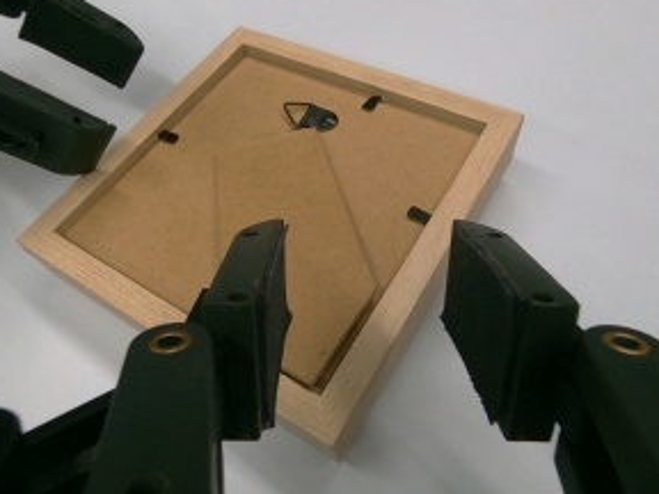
(1) Not the pixel distance, the real one: how far is point (24,410) from point (353,72)? In cm, please. Return JSON.
Solution: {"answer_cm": 15.9}
(2) Distance of point (24,410) from camera < 21 centimeters? Return JSON.
Solution: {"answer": true}
(3) How far is point (312,193) from me, looking through this camera? In cm, please. Return JSON.
Solution: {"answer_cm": 15.2}
(4) Point (385,410) from point (42,78), distance? In cm, please. Return JSON.
Solution: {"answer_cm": 22.6}
(5) which one closer to camera, point (353,72) or point (42,78)? Return JSON.
Solution: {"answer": "point (353,72)"}
(6) Find out if point (644,158) is farther than 30 centimeters from the camera
Return JSON.
Solution: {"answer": false}
